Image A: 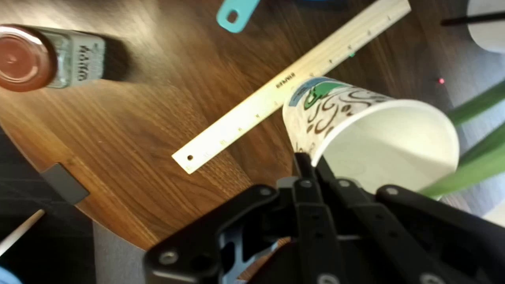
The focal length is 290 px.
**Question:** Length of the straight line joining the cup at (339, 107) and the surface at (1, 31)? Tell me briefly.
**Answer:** roughly 220 mm

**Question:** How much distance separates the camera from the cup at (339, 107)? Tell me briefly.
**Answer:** 164 mm.

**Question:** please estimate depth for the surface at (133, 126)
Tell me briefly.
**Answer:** Roughly 325 mm from the viewpoint.

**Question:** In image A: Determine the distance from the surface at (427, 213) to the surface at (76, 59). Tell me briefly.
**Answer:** 265 mm

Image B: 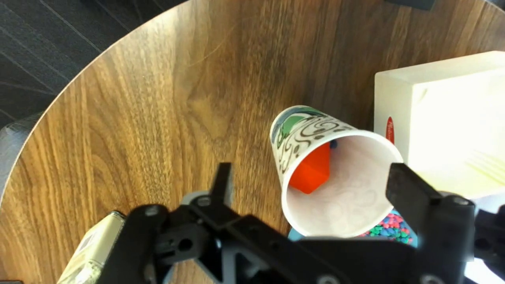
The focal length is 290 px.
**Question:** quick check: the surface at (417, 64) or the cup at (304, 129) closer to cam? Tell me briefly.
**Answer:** the cup at (304, 129)

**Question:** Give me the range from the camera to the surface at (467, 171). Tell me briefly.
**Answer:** Looks like 339 mm.

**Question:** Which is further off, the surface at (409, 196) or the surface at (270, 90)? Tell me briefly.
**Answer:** The surface at (270, 90) sits farther back.

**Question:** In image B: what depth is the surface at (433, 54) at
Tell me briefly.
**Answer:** 293 mm or so.

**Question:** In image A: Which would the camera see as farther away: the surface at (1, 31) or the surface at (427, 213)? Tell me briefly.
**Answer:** I'd go with the surface at (1, 31).

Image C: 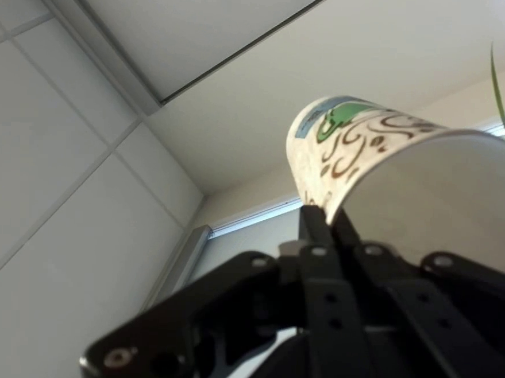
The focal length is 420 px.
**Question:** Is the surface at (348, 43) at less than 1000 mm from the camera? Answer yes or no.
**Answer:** no

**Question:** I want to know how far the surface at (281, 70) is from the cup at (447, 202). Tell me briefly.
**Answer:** Close to 1963 mm.

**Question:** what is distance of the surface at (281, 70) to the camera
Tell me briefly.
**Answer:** 2076 mm or so.

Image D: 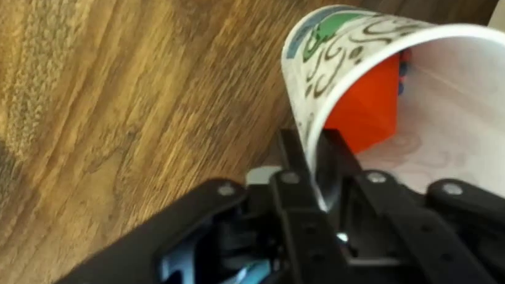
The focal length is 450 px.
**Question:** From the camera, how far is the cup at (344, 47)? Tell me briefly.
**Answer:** Somewhere near 167 mm.

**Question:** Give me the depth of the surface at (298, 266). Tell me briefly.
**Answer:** Somewhere near 87 mm.

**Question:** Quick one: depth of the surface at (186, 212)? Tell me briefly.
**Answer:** 110 mm from the camera.

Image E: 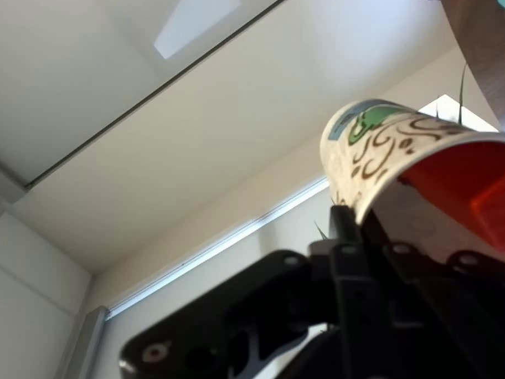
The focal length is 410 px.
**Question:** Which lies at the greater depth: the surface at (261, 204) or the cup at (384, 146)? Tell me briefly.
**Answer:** Farther: the surface at (261, 204)

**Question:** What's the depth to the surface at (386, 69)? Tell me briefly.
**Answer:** Estimated at 2024 mm.

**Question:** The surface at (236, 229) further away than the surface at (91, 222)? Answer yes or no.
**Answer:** no

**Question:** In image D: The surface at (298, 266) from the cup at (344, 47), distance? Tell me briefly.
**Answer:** Roughly 102 mm.

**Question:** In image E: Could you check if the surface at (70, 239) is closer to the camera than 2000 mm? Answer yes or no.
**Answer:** no

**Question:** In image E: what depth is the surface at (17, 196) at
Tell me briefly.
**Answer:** The depth is 2179 mm.

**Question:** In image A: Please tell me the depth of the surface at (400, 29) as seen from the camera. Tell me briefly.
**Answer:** Depth: 329 mm.

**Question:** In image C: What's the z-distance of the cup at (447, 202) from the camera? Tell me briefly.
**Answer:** The camera is 204 mm from the cup at (447, 202).

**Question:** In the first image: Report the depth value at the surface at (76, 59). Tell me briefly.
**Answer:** It's about 237 mm away.

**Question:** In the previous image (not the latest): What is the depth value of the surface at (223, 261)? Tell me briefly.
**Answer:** I'd say 124 mm.

